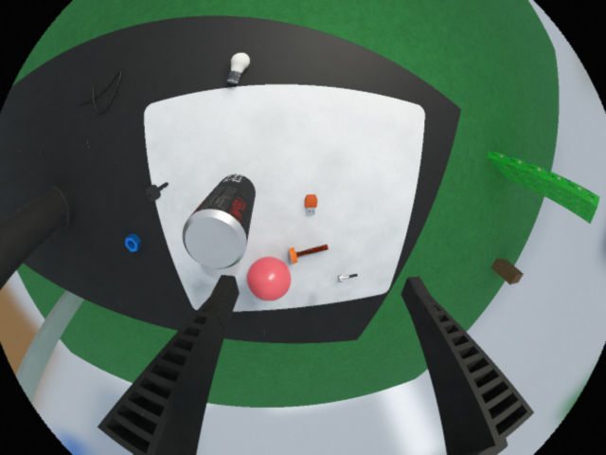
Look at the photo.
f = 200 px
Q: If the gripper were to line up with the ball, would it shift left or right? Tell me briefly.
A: Relative to my fingers, the ball is on my left.
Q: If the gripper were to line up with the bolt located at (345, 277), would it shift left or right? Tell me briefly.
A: Relative to my fingers, the bolt located at (345, 277) is on my right.
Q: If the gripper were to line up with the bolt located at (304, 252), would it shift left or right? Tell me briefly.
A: Relative to my fingers, the bolt located at (304, 252) is on my left.
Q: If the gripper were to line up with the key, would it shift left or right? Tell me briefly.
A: Relative to my fingers, the key is on my left.
